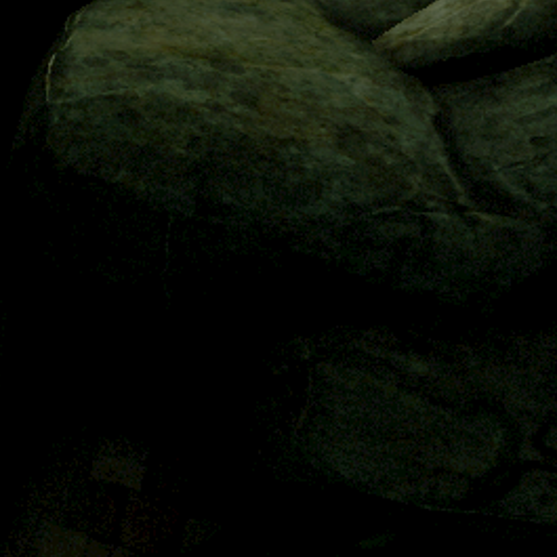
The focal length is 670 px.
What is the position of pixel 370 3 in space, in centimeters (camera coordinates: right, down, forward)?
(54, -174, 432)

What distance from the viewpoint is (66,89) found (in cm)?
337

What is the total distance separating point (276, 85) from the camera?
12.2 ft

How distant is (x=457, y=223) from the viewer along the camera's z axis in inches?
151

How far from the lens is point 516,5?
13.2 feet

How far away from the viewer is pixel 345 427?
4.11 meters

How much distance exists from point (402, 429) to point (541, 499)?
2.47 feet

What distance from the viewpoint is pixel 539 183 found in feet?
13.0

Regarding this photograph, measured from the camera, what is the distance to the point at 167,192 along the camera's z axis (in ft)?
11.6

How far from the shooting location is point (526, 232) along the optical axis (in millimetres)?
3935

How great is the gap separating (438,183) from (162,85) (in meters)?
1.58

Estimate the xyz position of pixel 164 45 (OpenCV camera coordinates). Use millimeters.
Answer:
(-639, -1298, 3593)

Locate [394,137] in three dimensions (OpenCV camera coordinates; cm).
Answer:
(59, -79, 389)

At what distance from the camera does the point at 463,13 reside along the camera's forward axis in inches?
161
